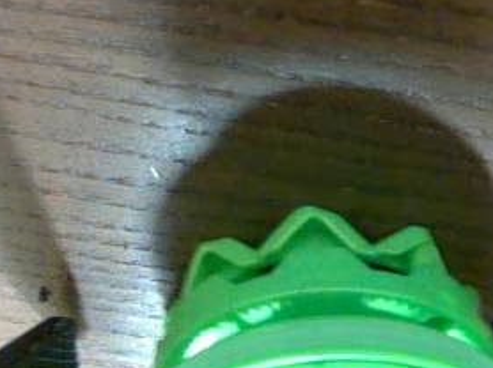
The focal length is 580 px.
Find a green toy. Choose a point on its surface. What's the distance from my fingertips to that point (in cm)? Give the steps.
Where the fingertips would meet: at (265, 349), depth ≈ 9.5 cm
Green toy: at (330, 363), depth ≈ 6.2 cm
Forward = object depth - fingertip depth = 6.2 - 9.5 = -3.3 cm
Right of the fingertips ≈ 0.7 cm
Down from the fingertips ≈ -1.0 cm
Straight-line distance = sqrt(forward^2 + right^2 + down^2) = sqrt((-3.3)^2 + 0.7^2 + (-1.0)^2) = 3.5 cm
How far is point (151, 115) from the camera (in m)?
0.072
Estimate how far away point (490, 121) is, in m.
0.073
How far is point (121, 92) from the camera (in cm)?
7.0
